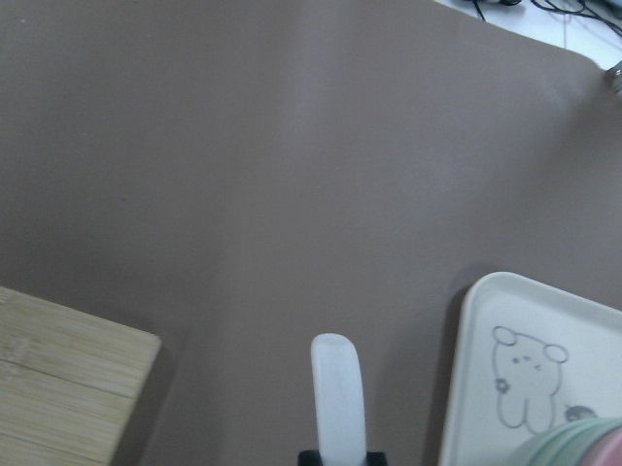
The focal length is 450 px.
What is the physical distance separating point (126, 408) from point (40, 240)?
0.366 ft

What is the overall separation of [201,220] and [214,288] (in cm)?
4.6

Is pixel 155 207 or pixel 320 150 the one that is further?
pixel 320 150

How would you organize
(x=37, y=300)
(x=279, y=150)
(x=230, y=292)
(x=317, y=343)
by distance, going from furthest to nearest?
1. (x=279, y=150)
2. (x=230, y=292)
3. (x=37, y=300)
4. (x=317, y=343)

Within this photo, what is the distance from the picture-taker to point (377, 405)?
27.4 cm

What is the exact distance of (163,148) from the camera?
30.2 centimetres

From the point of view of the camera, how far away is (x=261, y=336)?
272 millimetres

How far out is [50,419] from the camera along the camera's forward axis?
217mm

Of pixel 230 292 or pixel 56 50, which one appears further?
pixel 56 50

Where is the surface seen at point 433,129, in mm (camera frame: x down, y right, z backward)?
(-86, 99, -365)

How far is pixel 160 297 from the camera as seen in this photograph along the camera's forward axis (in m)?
0.266

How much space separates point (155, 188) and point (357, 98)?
17.1 cm

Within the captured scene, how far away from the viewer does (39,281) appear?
25.4 cm

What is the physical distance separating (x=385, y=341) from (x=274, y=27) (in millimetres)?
259

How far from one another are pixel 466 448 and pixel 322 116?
0.809 ft

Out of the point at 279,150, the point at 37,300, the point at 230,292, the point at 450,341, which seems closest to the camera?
the point at 37,300

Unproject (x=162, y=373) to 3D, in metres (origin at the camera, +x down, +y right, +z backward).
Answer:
(0.077, -0.083, -0.251)

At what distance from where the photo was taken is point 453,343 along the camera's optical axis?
30.0 centimetres

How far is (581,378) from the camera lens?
0.313m

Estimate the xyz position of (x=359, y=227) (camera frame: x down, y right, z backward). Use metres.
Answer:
(-0.006, 0.033, -0.316)

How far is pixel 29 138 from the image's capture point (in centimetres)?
28.3

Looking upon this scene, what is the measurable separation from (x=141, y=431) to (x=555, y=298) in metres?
0.286

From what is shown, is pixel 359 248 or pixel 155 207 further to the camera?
pixel 359 248
